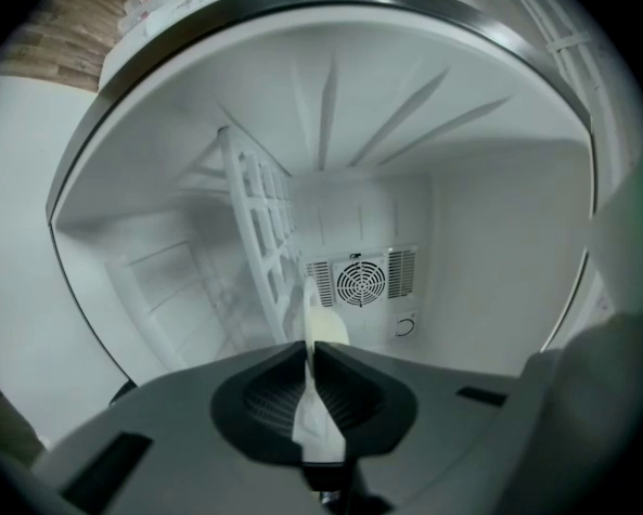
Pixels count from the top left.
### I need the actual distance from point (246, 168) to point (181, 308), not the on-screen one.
0.200m

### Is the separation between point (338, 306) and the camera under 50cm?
yes

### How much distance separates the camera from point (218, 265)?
0.245m

